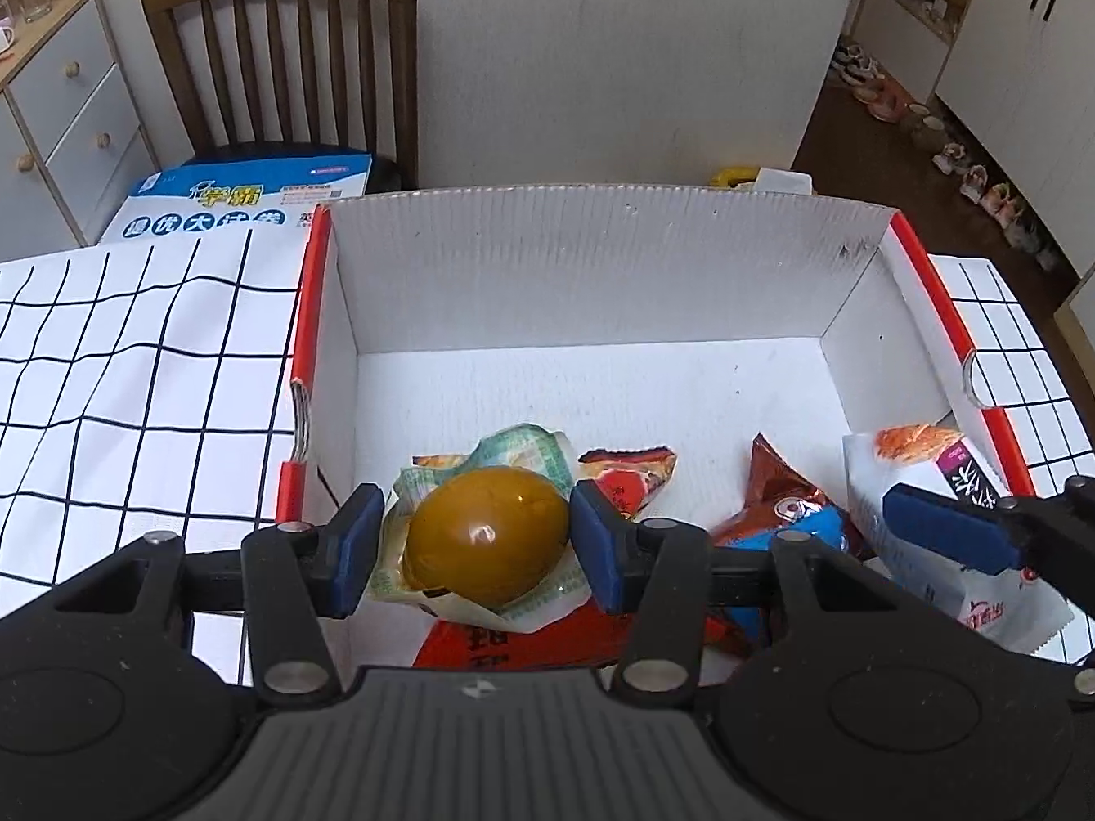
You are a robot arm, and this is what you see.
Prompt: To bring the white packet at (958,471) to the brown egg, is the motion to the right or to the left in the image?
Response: left

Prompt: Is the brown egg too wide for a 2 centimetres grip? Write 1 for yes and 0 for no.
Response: 1

